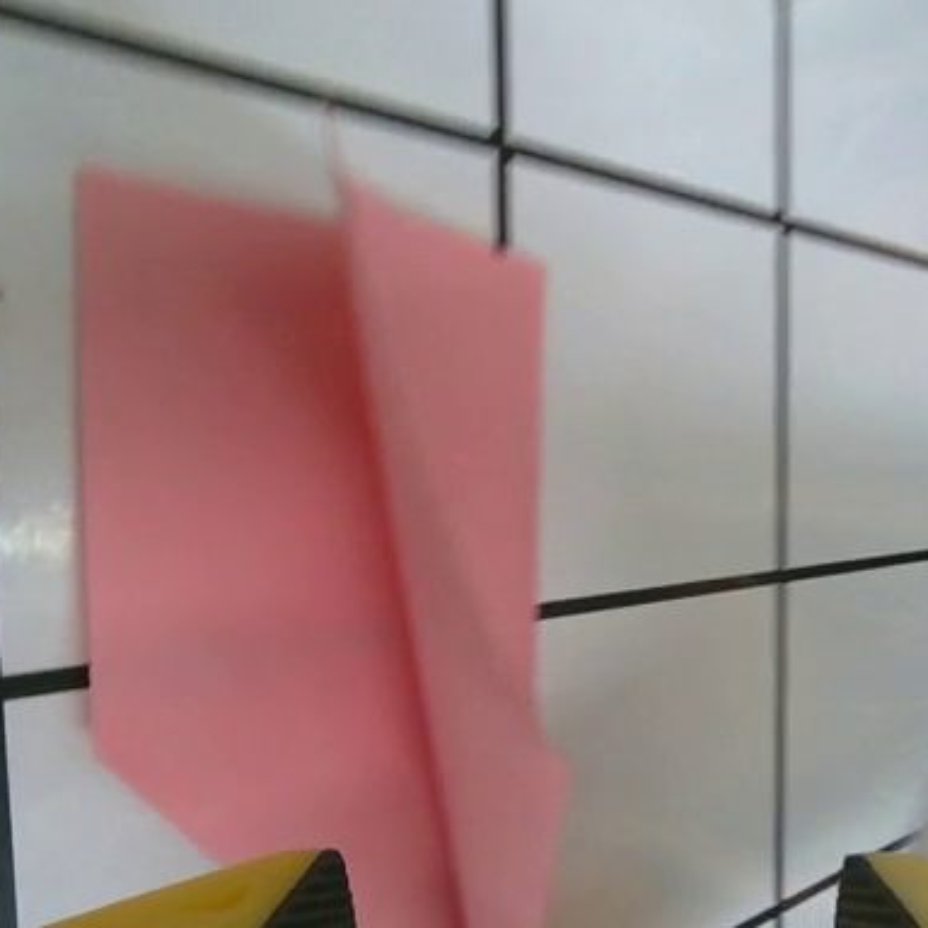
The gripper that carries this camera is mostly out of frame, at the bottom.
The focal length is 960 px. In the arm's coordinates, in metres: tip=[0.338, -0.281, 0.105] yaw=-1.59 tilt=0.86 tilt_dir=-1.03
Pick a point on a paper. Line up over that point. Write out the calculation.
Paper: at (298, 569)
Going straight down, the gripper lands at: (195, 726)
Gap right in the picture ≈ 0.019 m
Gap up in the picture ≈ 0.026 m
Picture right, in the arm's axes = (cos(yaw), sin(yaw)) = (cos(-1.59), sin(-1.59)) = (-0.019, -1.000)
Picture up, in the arm's axes = (-sin(yaw), cos(yaw)) = (1.000, -0.019)
Move = gap right × picture right + gap up × picture up = 0.019 × (-0.019, -1.000) + 0.026 × (1.000, -0.019) = (0.026, -0.019) m
Target = tip + move = (0.338, -0.281) + (0.026, -0.019) = (0.364, -0.300) m
Length of the move = √(0.026² + (-0.019)²) = 0.032 m
Already lined up (within 0.02 m)? 0.032 ≥ 0.02, so no
